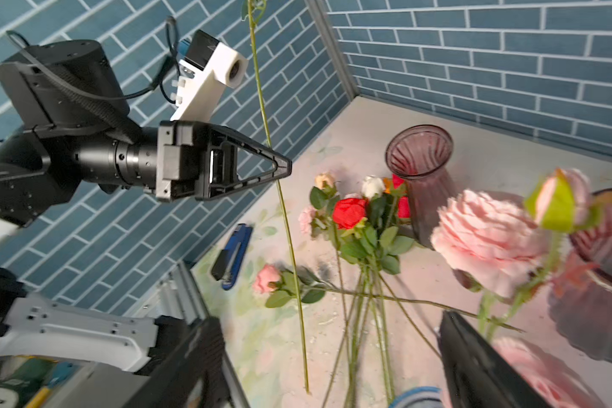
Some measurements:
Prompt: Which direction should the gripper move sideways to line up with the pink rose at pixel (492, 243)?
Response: right

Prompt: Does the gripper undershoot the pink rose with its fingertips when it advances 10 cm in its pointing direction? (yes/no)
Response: no

